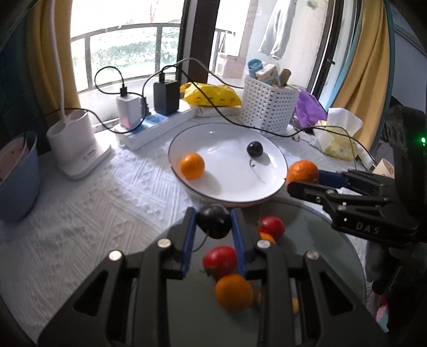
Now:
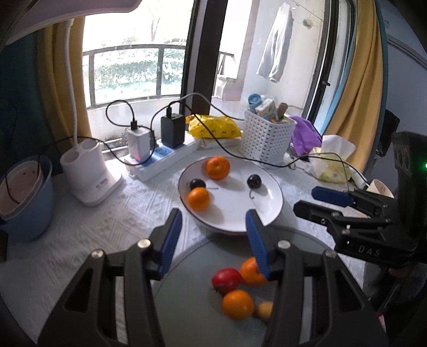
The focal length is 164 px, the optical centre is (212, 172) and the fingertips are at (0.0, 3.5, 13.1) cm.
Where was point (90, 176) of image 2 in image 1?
[77, 147]
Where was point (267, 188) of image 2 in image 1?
[270, 156]
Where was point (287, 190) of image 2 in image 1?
[290, 161]
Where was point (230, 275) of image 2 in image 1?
[225, 255]
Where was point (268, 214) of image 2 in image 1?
[270, 185]
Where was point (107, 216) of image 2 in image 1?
[92, 189]
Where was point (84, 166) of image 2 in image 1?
[71, 136]
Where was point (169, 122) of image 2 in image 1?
[161, 87]
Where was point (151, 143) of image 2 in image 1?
[142, 110]
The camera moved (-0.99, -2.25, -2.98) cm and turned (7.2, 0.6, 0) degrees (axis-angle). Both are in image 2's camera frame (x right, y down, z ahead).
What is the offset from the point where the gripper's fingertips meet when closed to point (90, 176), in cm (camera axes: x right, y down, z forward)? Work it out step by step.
Same point in image 1: (77, 147)
Lens distortion: too large to triangulate
Estimated depth ≈ 23.6 cm
Right of the camera ≈ -22.0 cm
Down from the camera ≈ 0.7 cm
From the fingertips = (right, down, depth) − fingertips = (-22.0, 0.7, 23.6) − (0.0, 3.5, 13.1) = (-22.0, -2.8, 10.5) cm
Is that point where the fingertips would close? no
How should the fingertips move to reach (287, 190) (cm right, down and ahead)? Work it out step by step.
Same point in image 1: (290, 161)
Lens distortion: small
With the camera's turn undone = (290, 161) rotated by (-7.2, -0.6, 0) degrees = (288, 182)
Parallax in y = 182 − 190 = -8 px, too small to triangulate
Estimated depth ≈ 32.3 cm
Right of the camera ≈ 16.0 cm
Down from the camera ≈ 3.8 cm
From the fingertips = (right, down, depth) − fingertips = (16.0, 3.8, 32.3) − (0.0, 3.5, 13.1) = (16.0, 0.3, 19.2) cm
Is that point where the fingertips would close? no
